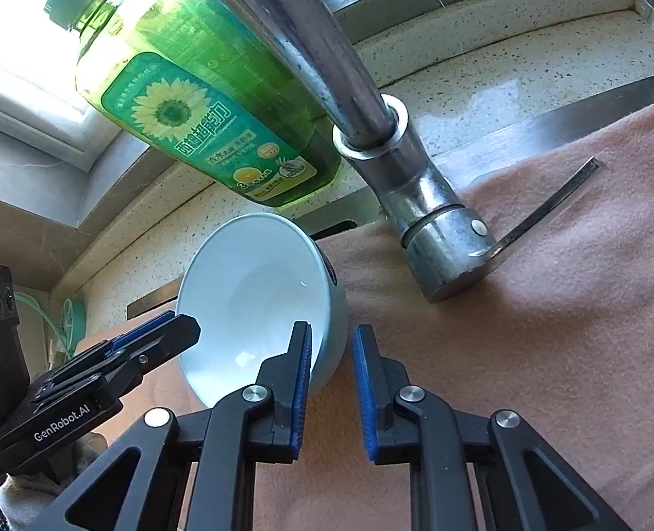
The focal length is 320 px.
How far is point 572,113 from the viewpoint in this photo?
160 mm

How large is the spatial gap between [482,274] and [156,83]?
0.615 ft

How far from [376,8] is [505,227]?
194mm

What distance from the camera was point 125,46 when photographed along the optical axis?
102 mm

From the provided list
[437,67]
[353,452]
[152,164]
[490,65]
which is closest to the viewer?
[353,452]

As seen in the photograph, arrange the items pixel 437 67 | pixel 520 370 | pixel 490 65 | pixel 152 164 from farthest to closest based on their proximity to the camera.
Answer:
pixel 152 164, pixel 437 67, pixel 490 65, pixel 520 370

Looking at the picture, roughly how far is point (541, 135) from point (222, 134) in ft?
0.707

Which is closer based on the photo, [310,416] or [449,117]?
[310,416]

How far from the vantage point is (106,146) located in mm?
371

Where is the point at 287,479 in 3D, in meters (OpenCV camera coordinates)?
(-0.026, 0.146, 0.179)

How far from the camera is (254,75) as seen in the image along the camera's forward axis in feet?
0.508

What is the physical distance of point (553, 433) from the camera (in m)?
0.114

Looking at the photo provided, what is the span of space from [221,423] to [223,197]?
0.293 metres

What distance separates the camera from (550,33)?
0.176 m

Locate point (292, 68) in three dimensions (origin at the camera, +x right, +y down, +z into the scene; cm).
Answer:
(-1.1, -6.3, 8.8)

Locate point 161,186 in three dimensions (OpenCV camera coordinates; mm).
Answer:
(-189, -88, 319)

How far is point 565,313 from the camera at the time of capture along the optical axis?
0.124m

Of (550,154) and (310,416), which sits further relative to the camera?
(310,416)

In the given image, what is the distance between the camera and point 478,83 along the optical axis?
0.682 feet

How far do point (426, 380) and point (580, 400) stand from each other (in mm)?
87

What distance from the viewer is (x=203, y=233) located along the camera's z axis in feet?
1.076

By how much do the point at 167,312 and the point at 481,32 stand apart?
0.331 m

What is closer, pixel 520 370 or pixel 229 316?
pixel 520 370
